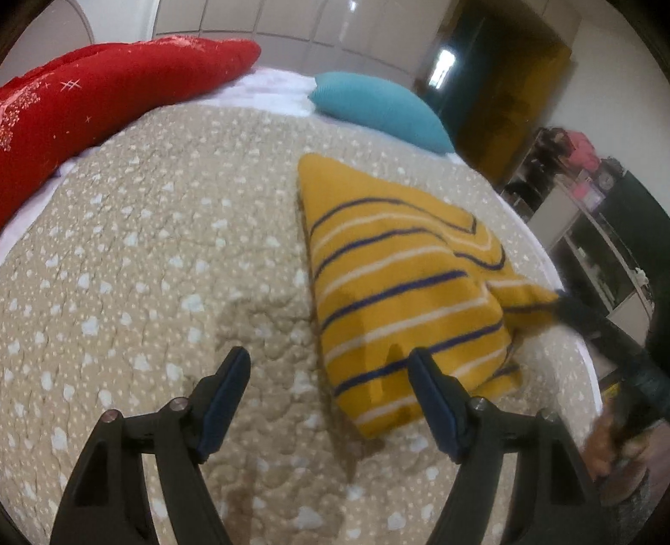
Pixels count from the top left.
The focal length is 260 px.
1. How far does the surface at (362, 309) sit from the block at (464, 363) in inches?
No block in view, so I can't say.
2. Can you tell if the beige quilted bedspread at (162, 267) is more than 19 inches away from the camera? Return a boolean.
false
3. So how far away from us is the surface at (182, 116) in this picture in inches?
It's roughly 14.3 inches from the lens.
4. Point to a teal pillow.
(380, 109)
